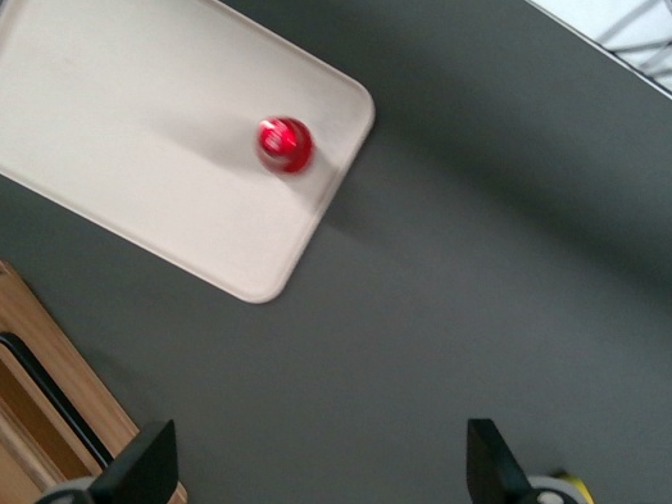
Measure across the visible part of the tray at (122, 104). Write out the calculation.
Actual size ≈ 27.1 cm
Opposite edges: (100, 226), (218, 1)
Size in pixels = √((218 - 100)² + (226 - 1)²) = 254 px
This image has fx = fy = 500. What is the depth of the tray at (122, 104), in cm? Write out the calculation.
Distance from the camera = focal length · actual size / size in pixels = 500 · 27.1 / 254 = 53.3 cm
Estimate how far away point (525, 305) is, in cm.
58.3
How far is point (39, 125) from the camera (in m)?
0.517
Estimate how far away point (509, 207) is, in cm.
56.7
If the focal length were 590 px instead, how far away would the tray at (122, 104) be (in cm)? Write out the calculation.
Distance from the camera = focal length · actual size / size in pixels = 590 · 27.1 / 254 = 62.9 cm
